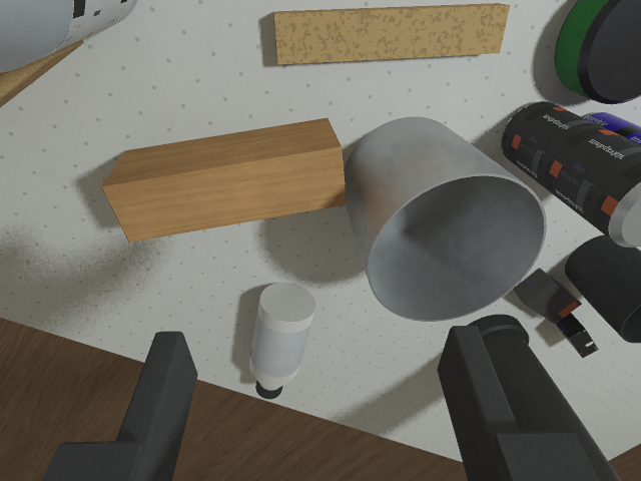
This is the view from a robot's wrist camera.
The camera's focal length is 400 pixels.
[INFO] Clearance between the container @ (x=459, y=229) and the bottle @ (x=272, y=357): 8.2 cm
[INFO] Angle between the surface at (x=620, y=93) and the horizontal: 0°
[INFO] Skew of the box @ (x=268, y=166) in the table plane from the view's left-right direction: 7°
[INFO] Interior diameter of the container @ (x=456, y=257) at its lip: 11.4 cm
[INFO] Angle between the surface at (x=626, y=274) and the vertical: 1°
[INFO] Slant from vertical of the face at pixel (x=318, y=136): 0°
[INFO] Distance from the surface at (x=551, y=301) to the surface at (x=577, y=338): 6.7 cm
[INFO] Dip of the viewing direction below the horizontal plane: 54°
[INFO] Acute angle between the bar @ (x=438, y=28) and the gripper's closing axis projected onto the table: 1°
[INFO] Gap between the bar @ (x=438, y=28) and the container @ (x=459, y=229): 4.6 cm
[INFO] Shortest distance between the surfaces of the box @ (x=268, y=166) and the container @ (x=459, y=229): 0.7 cm
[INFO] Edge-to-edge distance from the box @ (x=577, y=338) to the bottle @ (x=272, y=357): 29.9 cm
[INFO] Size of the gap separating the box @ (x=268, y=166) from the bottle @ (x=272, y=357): 10.4 cm
